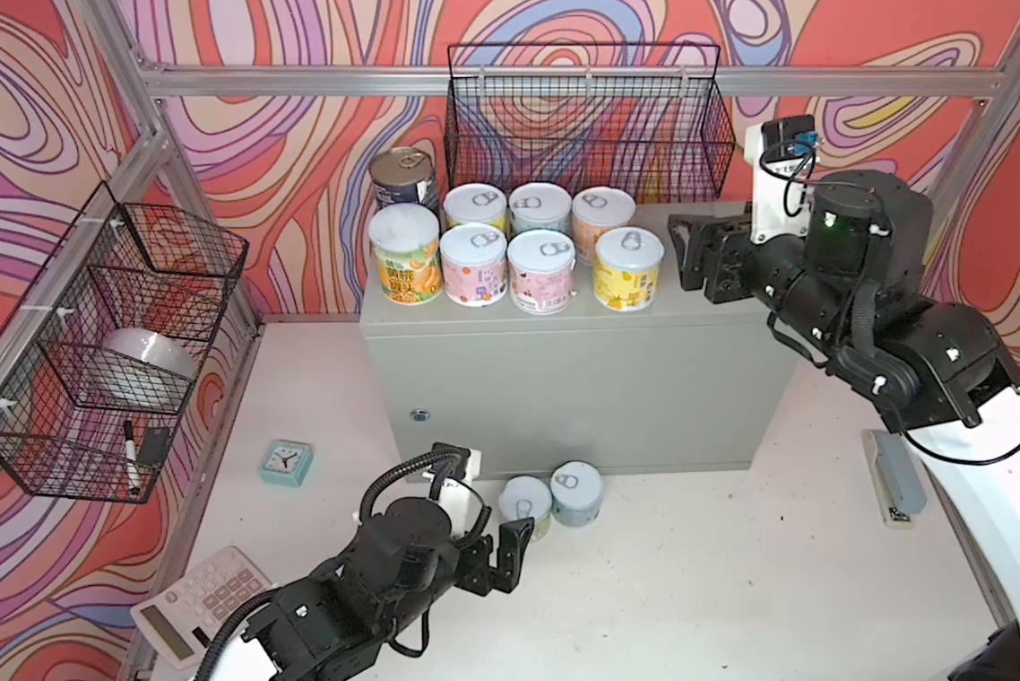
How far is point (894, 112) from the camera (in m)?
0.991
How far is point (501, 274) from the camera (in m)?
0.739
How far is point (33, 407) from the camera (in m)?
0.697
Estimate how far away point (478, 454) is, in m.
0.658
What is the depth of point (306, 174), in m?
1.051
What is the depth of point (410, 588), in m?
0.543
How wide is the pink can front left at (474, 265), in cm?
7.3
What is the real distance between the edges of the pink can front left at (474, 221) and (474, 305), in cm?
9.7
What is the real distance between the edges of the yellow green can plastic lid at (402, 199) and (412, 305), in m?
0.117
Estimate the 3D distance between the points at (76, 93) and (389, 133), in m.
0.393
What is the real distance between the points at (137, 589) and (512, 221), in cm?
72.6
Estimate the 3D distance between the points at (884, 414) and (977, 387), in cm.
5.7
